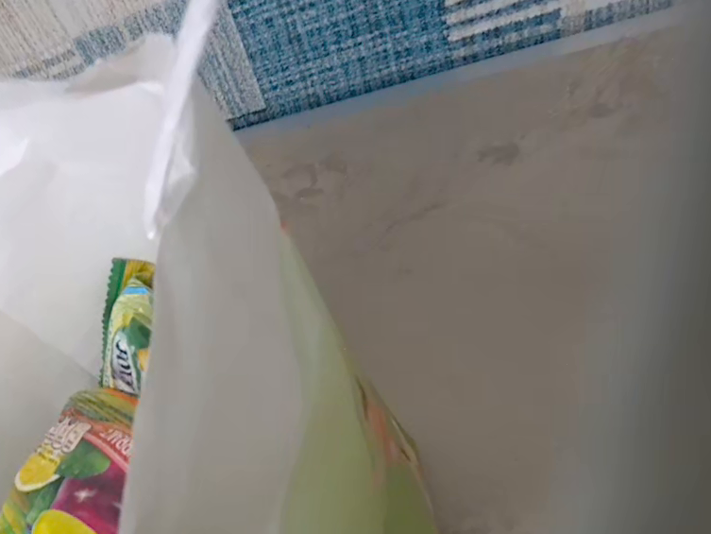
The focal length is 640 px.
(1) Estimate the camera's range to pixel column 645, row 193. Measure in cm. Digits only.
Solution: 41
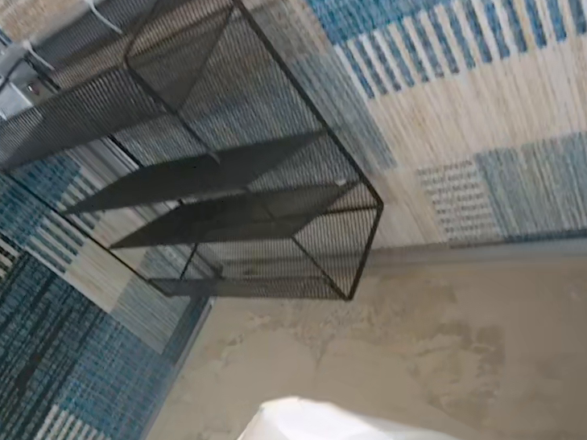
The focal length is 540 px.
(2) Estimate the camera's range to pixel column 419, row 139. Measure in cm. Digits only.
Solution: 57
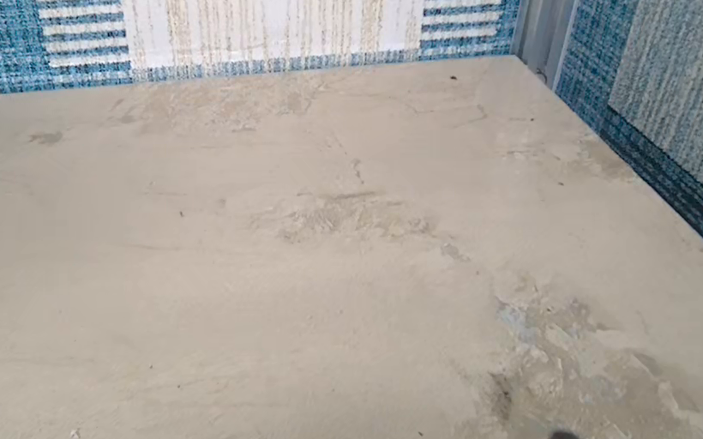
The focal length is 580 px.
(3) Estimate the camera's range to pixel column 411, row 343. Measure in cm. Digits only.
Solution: 27
